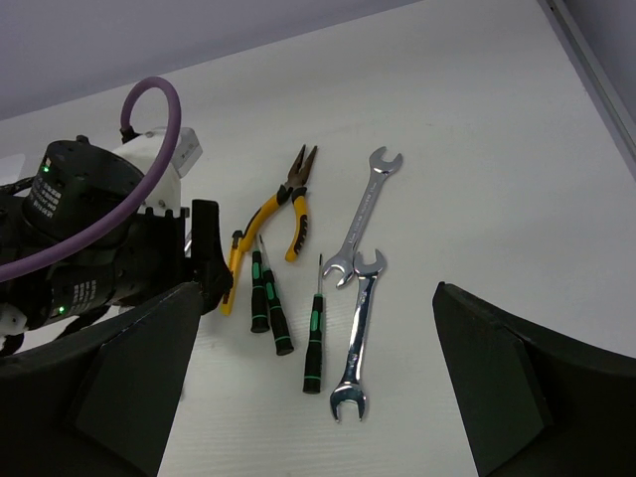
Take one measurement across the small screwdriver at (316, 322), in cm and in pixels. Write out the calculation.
True span ~ 14.0 cm
Endpoints: (311, 393), (321, 257)
Span in the image = sqrt((321 - 311)**2 + (393 - 257)**2) = 136 px
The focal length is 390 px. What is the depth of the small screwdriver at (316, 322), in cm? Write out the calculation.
Depth = focal length * true span / span in the image = 390 * 14.0 / 136 = 40.1 cm
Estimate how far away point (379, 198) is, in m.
0.446
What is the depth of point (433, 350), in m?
0.359
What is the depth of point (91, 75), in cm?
69.0
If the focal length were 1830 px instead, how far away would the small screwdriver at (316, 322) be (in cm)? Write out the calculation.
Depth = focal length * true span / span in the image = 1830 * 14.0 / 136 = 188.4 cm
